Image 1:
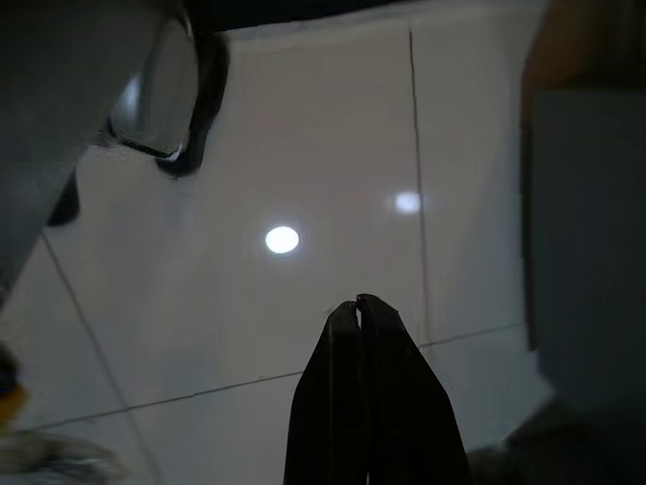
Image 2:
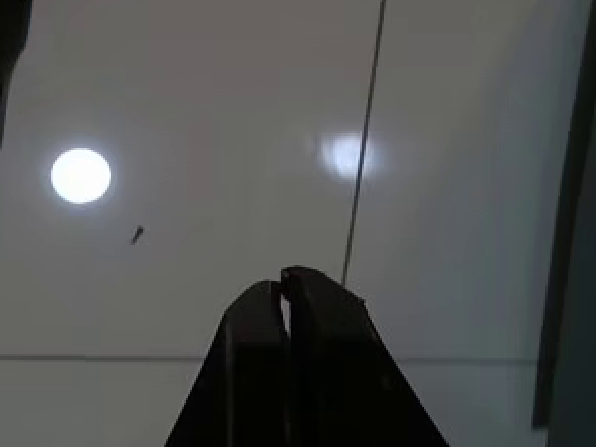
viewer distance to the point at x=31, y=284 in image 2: 66 centimetres
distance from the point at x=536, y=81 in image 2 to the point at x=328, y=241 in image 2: 22 centimetres
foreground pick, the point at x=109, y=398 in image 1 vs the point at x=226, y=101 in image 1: the point at x=226, y=101 in image 1
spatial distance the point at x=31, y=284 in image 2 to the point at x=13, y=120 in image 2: 14 centimetres
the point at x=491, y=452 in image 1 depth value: 90 centimetres
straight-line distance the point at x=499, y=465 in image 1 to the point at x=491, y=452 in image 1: 3 centimetres
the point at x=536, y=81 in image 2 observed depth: 70 centimetres
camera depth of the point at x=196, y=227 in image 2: 67 centimetres
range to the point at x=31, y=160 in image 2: 62 centimetres
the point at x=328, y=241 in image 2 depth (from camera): 70 centimetres
